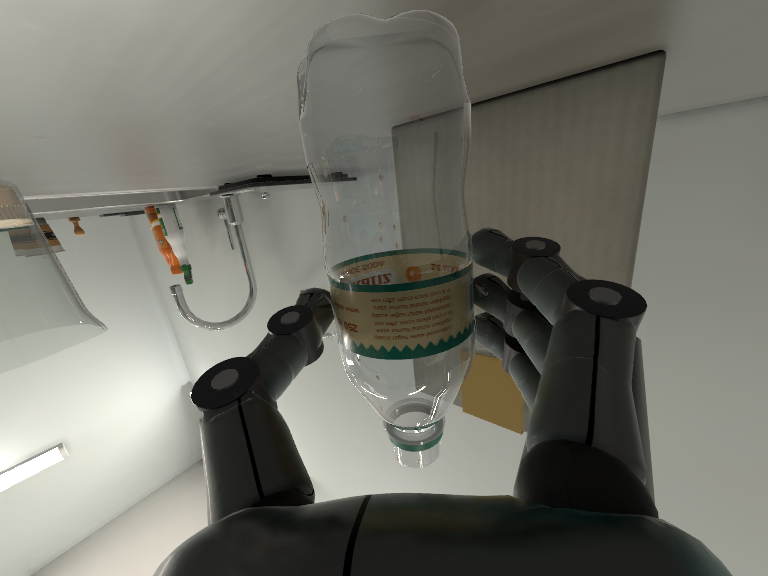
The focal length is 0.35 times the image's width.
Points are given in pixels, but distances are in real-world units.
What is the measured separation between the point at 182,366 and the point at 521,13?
2.520m

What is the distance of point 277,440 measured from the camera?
67mm

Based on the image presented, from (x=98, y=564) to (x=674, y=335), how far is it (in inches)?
106.49

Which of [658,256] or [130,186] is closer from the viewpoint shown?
[658,256]

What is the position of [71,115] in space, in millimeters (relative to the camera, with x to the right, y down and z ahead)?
(-131, -72, 123)

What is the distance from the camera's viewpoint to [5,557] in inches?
59.77

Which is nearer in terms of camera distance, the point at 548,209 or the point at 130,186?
the point at 548,209

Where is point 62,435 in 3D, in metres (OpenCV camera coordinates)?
(-1.777, 0.815, 1.631)

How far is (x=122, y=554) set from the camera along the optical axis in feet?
5.393

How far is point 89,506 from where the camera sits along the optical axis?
1.752 metres

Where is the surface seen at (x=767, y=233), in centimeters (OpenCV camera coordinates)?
(38.5, -5.5, 29.7)

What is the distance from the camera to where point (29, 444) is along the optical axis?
1540 mm

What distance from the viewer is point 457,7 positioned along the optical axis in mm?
79

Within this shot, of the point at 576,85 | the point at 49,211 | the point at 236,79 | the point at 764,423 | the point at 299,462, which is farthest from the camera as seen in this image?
the point at 49,211

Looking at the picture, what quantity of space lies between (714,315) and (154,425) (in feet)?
8.714

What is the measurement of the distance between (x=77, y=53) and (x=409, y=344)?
124 millimetres

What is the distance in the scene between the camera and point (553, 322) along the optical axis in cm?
7.4

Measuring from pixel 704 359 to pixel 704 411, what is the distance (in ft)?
0.238

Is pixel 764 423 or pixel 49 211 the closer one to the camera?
pixel 764 423

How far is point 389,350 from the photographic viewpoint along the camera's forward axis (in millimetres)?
98

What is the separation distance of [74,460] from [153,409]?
1.321 ft

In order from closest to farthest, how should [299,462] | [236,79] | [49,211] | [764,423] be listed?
[299,462] < [236,79] < [764,423] < [49,211]

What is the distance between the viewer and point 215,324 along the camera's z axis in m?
0.804
